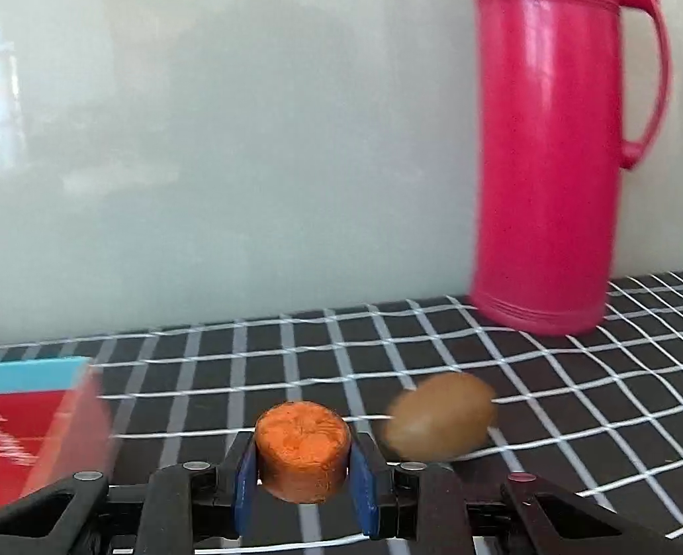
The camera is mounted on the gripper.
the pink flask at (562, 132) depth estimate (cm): 35
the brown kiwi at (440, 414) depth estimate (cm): 25
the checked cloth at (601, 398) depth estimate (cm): 30
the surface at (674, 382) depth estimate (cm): 31
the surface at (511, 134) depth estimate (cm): 37
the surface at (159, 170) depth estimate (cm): 42
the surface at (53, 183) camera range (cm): 40
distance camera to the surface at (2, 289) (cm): 42
